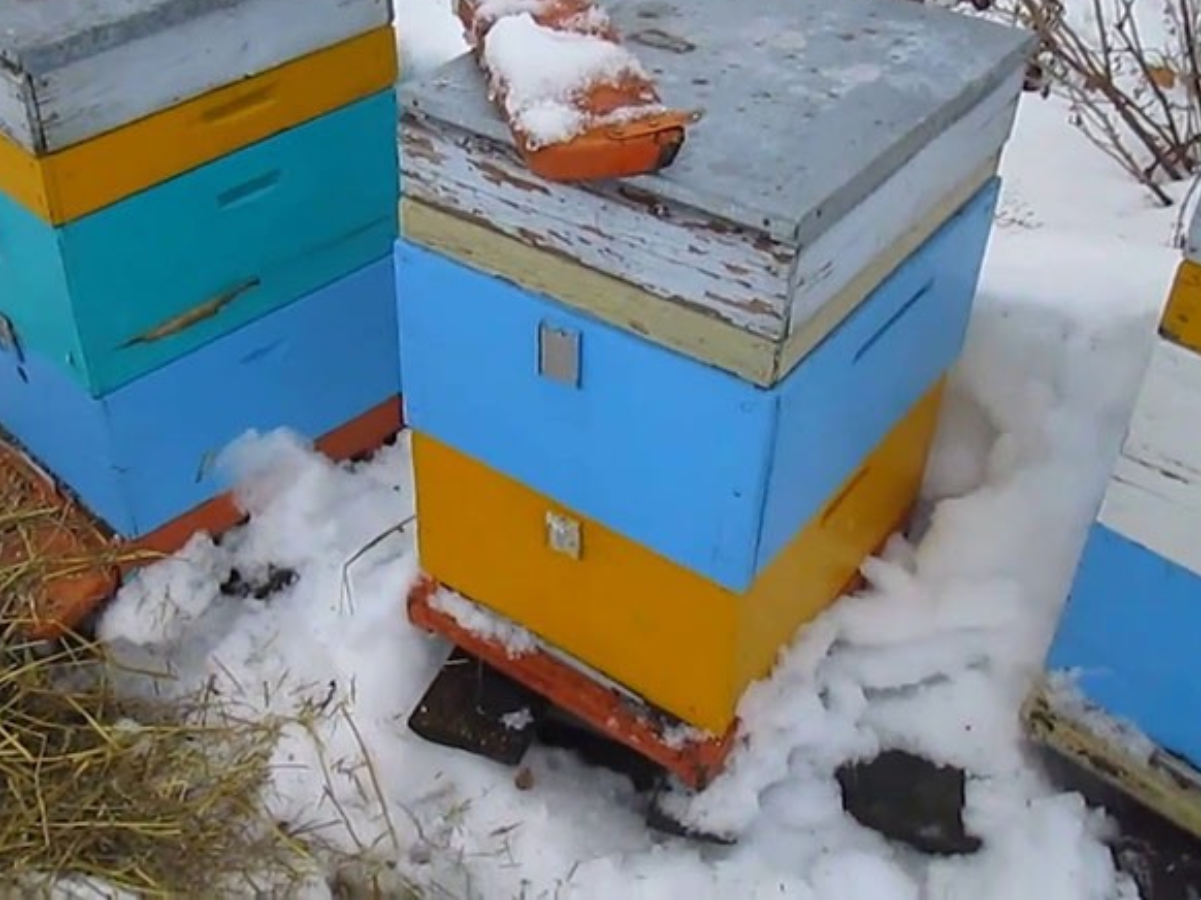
Operator: Can the hand, opened 5.1 centimeters, get around the clump of snow seen at <556, 77>? True or false?
Robot: False
Operator: what is distance of the clump of snow seen at <556, 77> to the camera
Robot: Around 214 centimeters.
